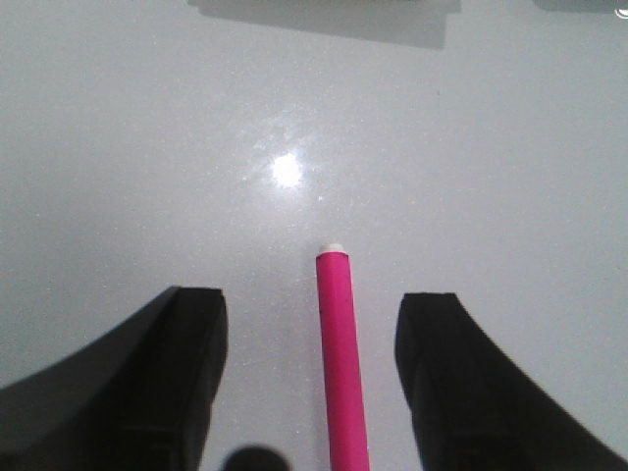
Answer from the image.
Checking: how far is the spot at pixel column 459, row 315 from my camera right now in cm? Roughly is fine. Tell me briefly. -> The camera is 10 centimetres from the spot at pixel column 459, row 315.
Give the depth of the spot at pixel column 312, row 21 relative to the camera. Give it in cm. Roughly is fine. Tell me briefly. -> Maybe 29 centimetres.
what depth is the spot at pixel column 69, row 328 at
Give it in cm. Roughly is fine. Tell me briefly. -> The camera is 22 centimetres from the spot at pixel column 69, row 328.
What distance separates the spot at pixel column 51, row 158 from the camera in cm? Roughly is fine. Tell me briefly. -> It's about 25 centimetres away.
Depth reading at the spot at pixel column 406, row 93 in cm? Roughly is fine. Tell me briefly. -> Around 27 centimetres.
